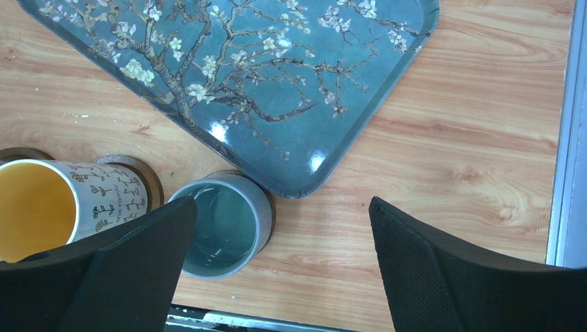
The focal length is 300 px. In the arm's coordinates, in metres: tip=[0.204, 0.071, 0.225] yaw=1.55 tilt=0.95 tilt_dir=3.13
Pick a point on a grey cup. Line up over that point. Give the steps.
Grey cup: pixel (221, 228)
Going straight down, the gripper lands at: (289, 194)
Offset right in the image: about -0.078 m
Offset up in the image: about -0.040 m
Image right, in the arm's axes = (cos(yaw), sin(yaw)) = (cos(1.55), sin(1.55)) = (0.021, 1.000)
Image up, in the arm's axes = (-sin(yaw), cos(yaw)) = (-1.000, 0.021)
Move = offset right * image right + offset up * image up = -0.078 * (0.021, 1.000) + (-0.040) * (-1.000, 0.021) = (0.038, -0.079) m
Target = tip + move = (0.204, 0.071) + (0.038, -0.079) = (0.242, -0.008) m
Distance to move = sqrt(0.038^2 + (-0.079)^2) = 0.088 m
Lined up before moving (within 0.02 m)? 0.088 >= 0.02, so no
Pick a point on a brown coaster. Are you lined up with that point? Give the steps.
Brown coaster: pixel (154, 181)
Going straight down, the gripper lands at: (289, 194)
Offset right in the image: about -0.161 m
Offset up in the image: about 0.015 m
Image right, in the arm's axes = (cos(yaw), sin(yaw)) = (cos(1.55), sin(1.55)) = (0.021, 1.000)
Image up, in the arm's axes = (-sin(yaw), cos(yaw)) = (-1.000, 0.021)
Move = offset right * image right + offset up * image up = -0.161 * (0.021, 1.000) + 0.015 * (-1.000, 0.021) = (-0.018, -0.161) m
Target = tip + move = (0.204, 0.071) + (-0.018, -0.161) = (0.186, -0.090) m
Distance to move = sqrt((-0.018)^2 + (-0.161)^2) = 0.162 m
Lined up (within 0.02 m)? 0.162 >= 0.02, so no
